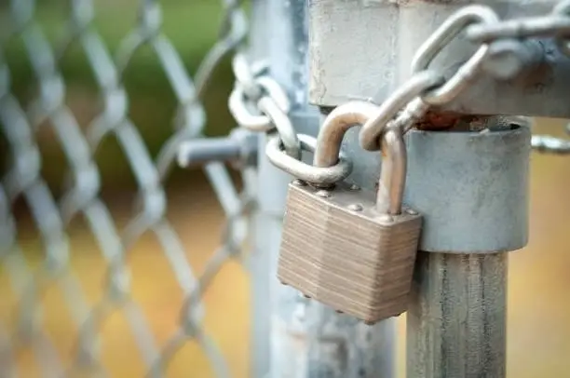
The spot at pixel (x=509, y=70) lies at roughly 38.1 centimetres from the camera.
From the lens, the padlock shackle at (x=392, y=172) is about 41.4 centimetres away.
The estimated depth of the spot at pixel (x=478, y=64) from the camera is 38.7 centimetres.
